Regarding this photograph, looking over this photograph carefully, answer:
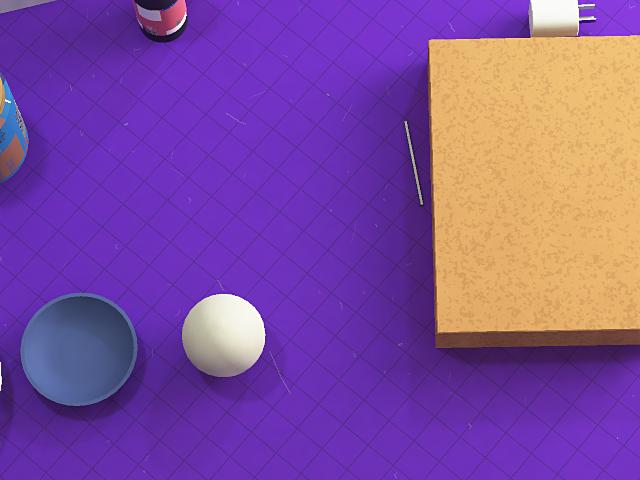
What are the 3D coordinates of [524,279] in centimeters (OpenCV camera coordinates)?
(16.3, 3.2, 171.9)

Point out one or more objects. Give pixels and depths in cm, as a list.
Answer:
- plug (556, 18): 180.5 cm
- ball (223, 335): 169.0 cm

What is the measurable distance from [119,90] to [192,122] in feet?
0.228

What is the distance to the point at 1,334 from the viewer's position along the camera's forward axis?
176.3 cm

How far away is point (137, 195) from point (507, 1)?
35.8 centimetres

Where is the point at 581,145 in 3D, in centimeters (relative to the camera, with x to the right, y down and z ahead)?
(21.3, -7.7, 175.3)

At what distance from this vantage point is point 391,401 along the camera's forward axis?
68.40 inches

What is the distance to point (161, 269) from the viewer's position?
1.777 meters

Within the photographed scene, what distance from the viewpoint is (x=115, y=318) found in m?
1.752

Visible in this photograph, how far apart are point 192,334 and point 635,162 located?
38.6 centimetres

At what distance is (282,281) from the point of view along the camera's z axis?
1.771 meters

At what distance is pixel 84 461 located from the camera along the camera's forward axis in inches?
68.04

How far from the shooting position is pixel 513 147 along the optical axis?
1.754m

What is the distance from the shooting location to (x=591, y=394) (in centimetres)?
173.5

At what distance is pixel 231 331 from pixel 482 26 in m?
0.360
